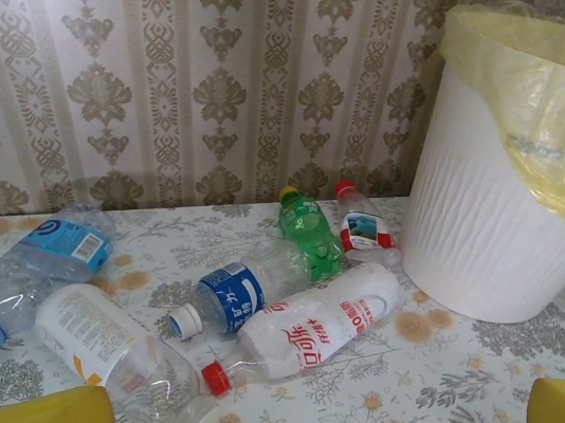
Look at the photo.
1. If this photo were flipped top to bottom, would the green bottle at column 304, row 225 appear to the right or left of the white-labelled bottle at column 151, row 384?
Right.
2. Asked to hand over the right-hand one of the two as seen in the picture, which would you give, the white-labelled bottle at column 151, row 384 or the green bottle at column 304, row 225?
The green bottle.
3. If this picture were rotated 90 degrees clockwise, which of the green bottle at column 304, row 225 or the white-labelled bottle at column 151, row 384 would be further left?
The white-labelled bottle.
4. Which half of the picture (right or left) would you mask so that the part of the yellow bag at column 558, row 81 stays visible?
Left.
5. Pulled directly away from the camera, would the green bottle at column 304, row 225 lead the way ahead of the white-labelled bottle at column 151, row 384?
Yes.
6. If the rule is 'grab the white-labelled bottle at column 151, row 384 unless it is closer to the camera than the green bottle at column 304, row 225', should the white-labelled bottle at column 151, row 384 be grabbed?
No.
